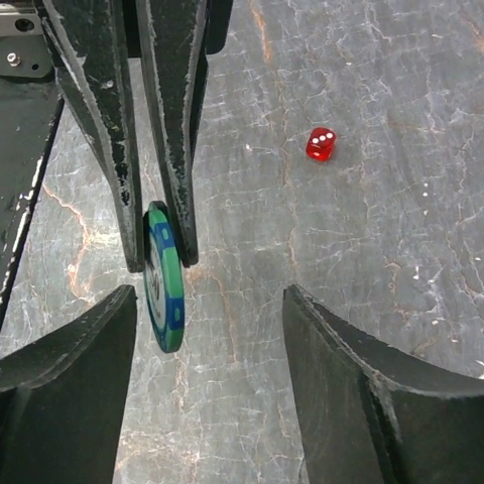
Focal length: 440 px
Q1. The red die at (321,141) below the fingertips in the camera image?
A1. No.

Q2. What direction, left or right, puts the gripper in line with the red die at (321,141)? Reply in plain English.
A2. To reach the red die at (321,141), the hand has to go right.

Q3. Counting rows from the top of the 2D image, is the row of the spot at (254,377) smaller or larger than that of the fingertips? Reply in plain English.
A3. The row number is larger for the spot at (254,377).

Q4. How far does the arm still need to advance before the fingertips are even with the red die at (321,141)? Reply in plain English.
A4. For the fingertips to be even with the red die at (321,141), the arm must advance 170 millimetres.

